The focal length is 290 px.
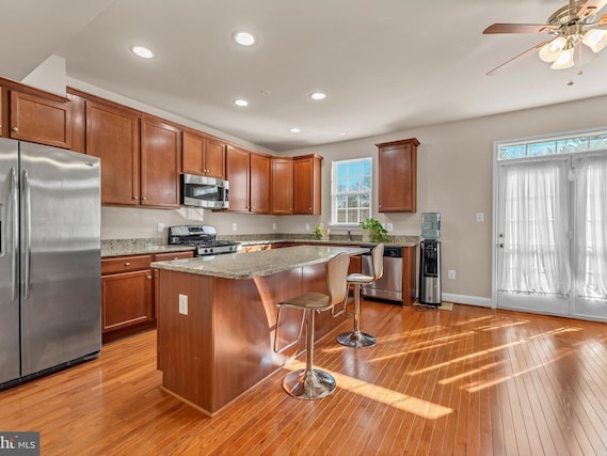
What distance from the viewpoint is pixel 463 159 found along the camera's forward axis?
4.35 m

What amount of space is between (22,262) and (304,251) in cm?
214

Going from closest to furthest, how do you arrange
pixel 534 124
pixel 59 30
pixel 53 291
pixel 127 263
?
1. pixel 59 30
2. pixel 53 291
3. pixel 127 263
4. pixel 534 124

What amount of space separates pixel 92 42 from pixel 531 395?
14.0ft

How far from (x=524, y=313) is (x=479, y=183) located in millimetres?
1875

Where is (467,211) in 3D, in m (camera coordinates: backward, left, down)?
(-4.33, -2.43, -0.24)

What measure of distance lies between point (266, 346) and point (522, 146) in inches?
168

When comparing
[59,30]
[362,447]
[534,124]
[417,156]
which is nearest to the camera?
[362,447]

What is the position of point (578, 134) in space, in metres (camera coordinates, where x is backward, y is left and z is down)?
(-3.64, -3.45, -1.17)

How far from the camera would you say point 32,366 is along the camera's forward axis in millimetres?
2234

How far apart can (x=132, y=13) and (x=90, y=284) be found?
2.15m

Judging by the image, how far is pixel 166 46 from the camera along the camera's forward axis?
251 cm

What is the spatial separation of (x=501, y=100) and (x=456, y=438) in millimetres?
3765

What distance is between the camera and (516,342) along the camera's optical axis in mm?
2932

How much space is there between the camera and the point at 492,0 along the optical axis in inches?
78.0

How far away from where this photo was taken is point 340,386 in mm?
2139

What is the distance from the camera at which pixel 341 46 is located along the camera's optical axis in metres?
2.52

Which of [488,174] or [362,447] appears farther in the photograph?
[488,174]

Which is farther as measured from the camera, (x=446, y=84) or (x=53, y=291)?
(x=446, y=84)

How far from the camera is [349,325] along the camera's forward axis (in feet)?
11.3

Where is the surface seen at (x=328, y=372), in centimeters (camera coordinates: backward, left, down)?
(-234, -20, 114)

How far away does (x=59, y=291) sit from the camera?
7.76 feet

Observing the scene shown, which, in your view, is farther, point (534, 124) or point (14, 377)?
point (534, 124)
